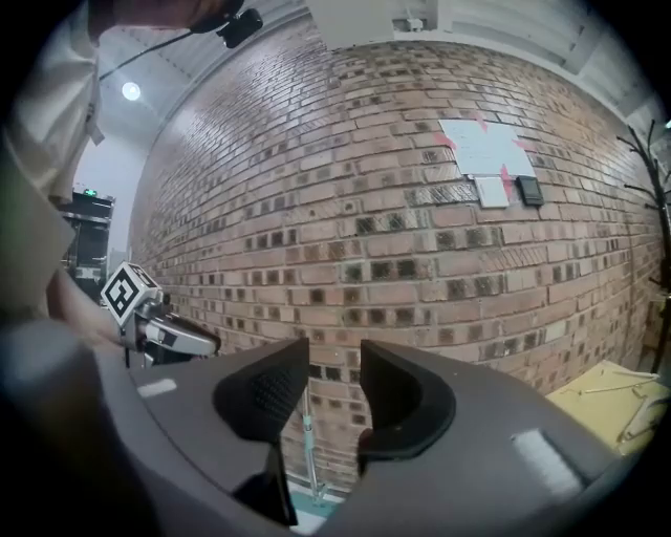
The surface at (298,186) and the surface at (286,327) are 18.1 inches apart.
From the viewpoint of this photo, the surface at (328,141) is 18.0 inches away.
The segment joining the surface at (328,141) and the surface at (257,298) has a length of 23.5 inches.
The surface at (286,327) sits 18.7 inches from the camera.
Measured from the camera, the closer of the surface at (192,208) and the surface at (298,186) is the surface at (298,186).
